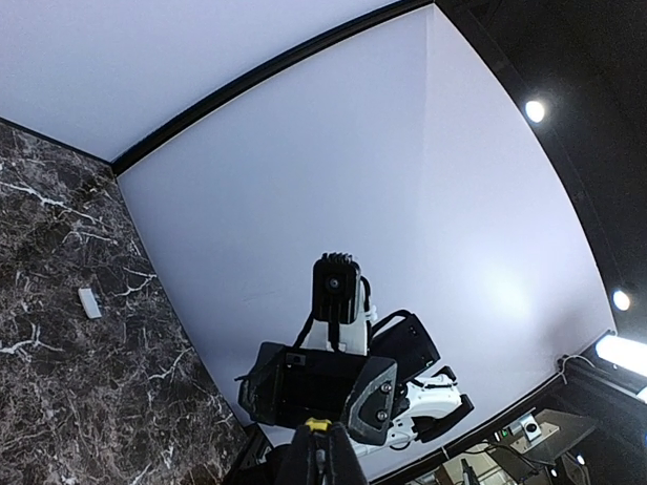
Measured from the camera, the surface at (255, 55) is 29 in away.
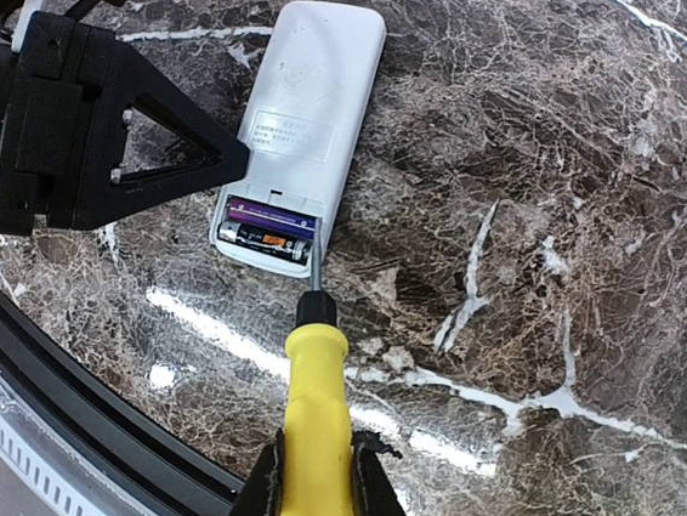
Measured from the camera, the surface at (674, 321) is 7 in away.
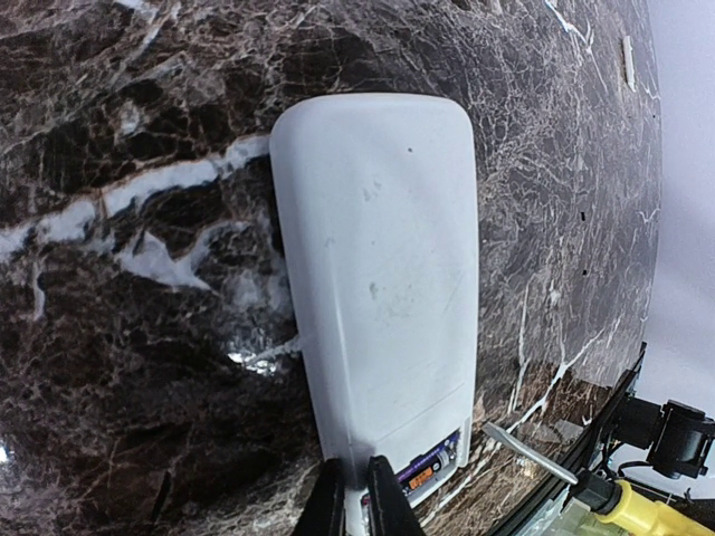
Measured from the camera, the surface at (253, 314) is 3 in away.
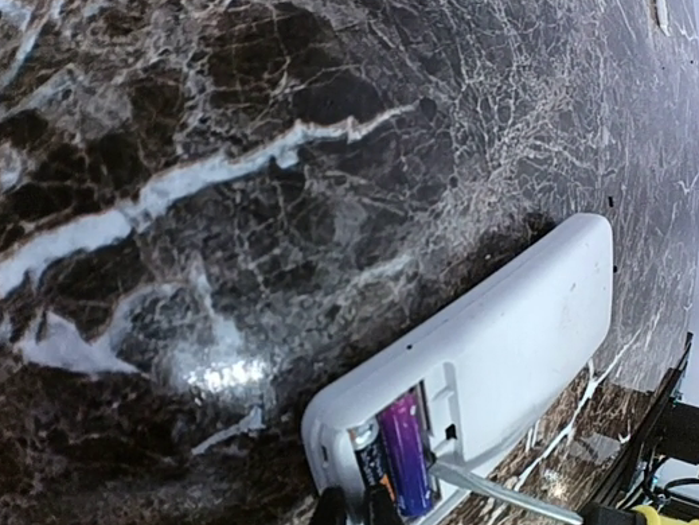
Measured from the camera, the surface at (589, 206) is 7 in away.
